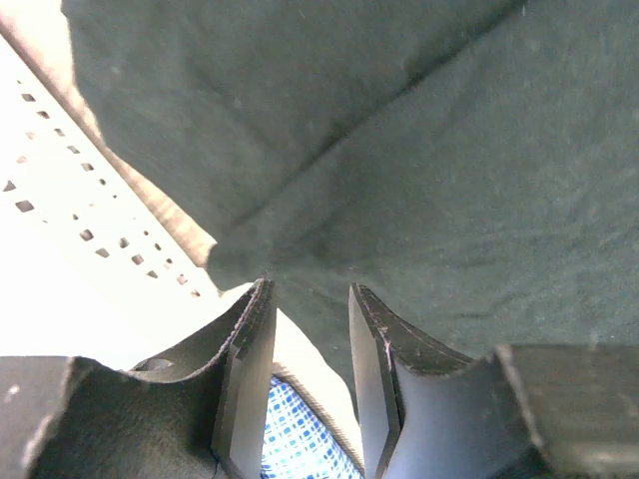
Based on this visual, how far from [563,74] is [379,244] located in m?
0.09

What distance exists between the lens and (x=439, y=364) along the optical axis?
7.1 centimetres

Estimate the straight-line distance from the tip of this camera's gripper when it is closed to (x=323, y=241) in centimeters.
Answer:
3.7

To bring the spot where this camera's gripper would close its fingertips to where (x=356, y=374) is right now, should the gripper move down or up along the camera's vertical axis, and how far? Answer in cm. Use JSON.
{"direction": "down", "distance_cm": 2.3}

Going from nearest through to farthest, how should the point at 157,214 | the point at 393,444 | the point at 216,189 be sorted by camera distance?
1. the point at 393,444
2. the point at 216,189
3. the point at 157,214

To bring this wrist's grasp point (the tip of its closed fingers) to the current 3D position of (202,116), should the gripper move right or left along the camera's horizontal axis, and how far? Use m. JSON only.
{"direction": "left", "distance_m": 0.050}

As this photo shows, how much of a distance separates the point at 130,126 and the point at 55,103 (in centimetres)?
4.4

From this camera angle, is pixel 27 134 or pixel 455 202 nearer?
pixel 455 202

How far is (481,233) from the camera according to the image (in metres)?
0.15

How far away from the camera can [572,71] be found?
112 mm

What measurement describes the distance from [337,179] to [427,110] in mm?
45

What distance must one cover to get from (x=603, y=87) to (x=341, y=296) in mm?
129

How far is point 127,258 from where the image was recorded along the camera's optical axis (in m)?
0.19

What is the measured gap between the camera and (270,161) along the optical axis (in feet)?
0.57

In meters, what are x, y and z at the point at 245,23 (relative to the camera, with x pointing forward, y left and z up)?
(0.147, 0.029, 0.083)

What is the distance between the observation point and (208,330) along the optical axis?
0.09 m

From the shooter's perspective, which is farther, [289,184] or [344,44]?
[289,184]

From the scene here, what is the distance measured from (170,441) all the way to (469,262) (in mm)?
130

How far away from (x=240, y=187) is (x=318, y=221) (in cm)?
4.2

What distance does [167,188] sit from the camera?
210mm

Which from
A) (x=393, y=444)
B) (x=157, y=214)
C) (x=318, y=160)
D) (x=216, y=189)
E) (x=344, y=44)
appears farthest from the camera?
(x=157, y=214)

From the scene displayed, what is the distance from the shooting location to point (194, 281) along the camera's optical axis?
21.2cm

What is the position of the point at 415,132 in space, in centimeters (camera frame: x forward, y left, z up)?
(13.9, -3.4, 3.9)

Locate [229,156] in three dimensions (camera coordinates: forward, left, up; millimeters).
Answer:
(181, 42, 40)

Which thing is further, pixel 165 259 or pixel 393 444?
pixel 165 259

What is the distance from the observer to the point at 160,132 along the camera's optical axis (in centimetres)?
19.3

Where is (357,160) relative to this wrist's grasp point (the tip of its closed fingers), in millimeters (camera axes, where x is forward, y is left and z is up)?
(5, -18, 50)
